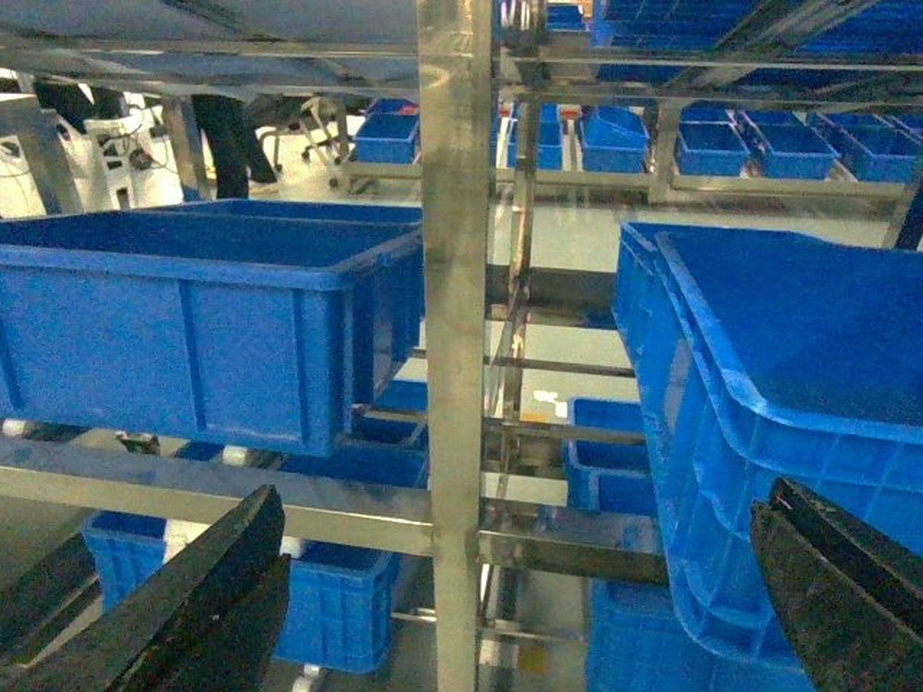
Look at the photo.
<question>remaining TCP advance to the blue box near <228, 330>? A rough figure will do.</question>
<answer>0.35 metres</answer>
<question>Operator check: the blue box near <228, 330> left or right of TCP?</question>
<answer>left</answer>
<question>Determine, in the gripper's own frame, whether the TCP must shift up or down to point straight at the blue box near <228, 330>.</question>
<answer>down</answer>
